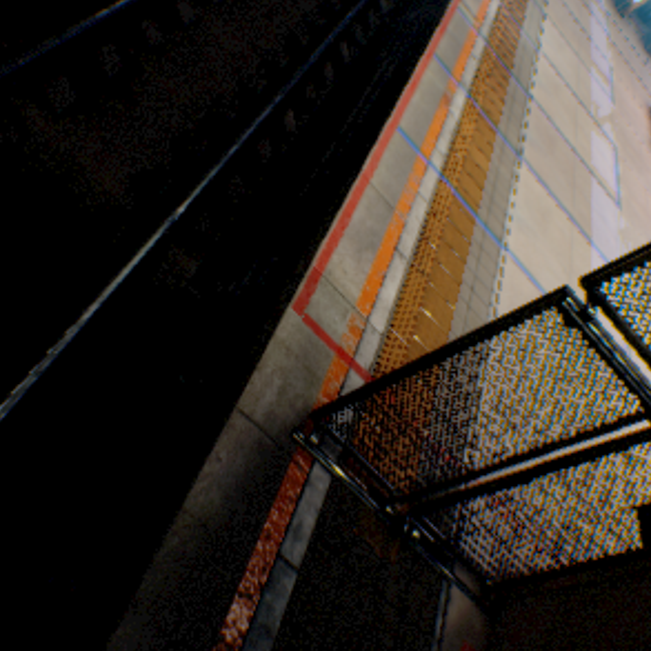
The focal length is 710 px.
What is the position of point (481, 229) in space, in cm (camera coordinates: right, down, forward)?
(220, -136, 1013)

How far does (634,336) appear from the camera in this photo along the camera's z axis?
453 cm

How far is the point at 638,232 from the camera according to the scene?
1605 cm

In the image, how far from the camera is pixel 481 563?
6776mm

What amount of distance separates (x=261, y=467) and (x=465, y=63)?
32.8 feet

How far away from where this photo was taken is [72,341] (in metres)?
5.71

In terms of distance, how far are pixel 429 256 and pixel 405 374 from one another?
368 cm

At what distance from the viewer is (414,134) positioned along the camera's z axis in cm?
998

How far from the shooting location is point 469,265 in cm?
939

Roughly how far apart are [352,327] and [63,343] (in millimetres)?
2724

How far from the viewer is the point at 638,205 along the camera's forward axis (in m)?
17.1

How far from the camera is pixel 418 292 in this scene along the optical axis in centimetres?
814

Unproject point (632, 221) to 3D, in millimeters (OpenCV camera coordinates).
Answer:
(6828, -2344, 16066)

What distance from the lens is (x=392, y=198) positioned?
8.70 m

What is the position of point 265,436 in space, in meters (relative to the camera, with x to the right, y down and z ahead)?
(-0.47, 0.86, 5.57)
